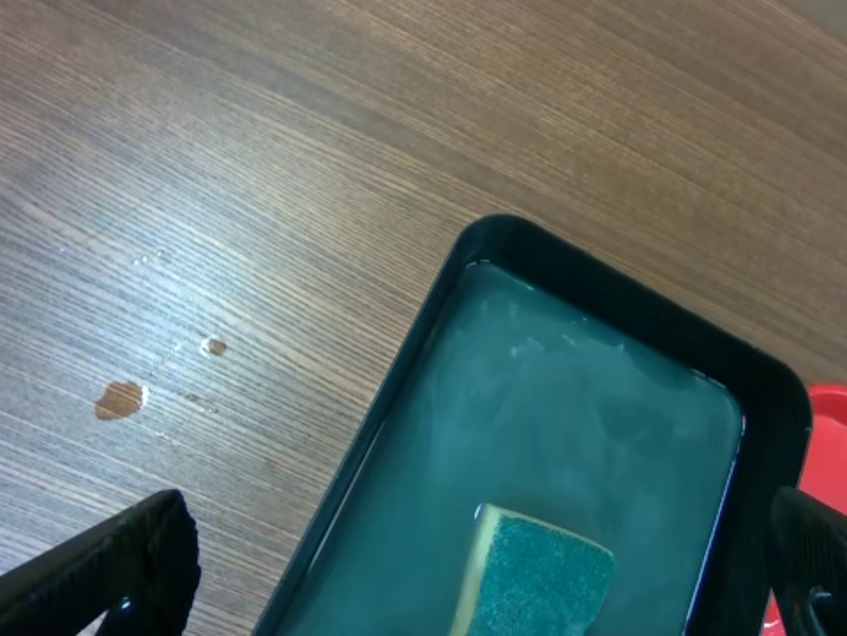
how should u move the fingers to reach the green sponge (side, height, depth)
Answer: right: 0.02 meters, down: 0.12 meters, forward: 0.09 meters
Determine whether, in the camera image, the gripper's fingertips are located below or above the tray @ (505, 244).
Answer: below
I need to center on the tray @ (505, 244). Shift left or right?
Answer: right
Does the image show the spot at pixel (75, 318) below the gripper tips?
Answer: no
